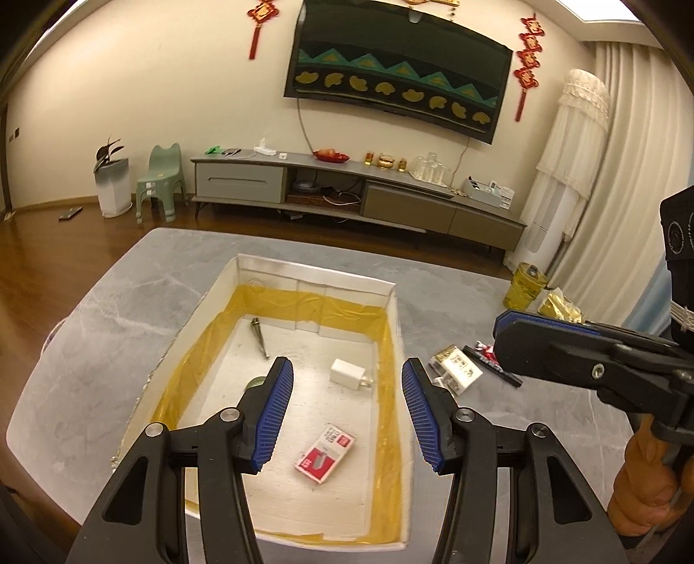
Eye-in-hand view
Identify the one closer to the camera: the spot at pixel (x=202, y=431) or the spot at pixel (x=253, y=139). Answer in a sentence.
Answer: Of the spot at pixel (x=202, y=431) and the spot at pixel (x=253, y=139), the shallower in depth is the spot at pixel (x=202, y=431).
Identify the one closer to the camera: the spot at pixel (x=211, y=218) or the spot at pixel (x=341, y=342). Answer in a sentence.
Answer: Of the spot at pixel (x=211, y=218) and the spot at pixel (x=341, y=342), the shallower in depth is the spot at pixel (x=341, y=342).
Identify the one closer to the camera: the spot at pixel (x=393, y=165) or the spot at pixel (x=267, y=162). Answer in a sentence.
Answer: Of the spot at pixel (x=393, y=165) and the spot at pixel (x=267, y=162), the shallower in depth is the spot at pixel (x=267, y=162).
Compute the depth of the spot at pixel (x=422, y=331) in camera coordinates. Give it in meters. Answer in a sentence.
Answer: Relative to the camera, the spot at pixel (x=422, y=331) sits at a depth of 0.47 m.
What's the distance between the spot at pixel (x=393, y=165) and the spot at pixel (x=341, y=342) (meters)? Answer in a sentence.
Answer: The direct distance between the spot at pixel (x=393, y=165) and the spot at pixel (x=341, y=342) works out to 1.64 m.
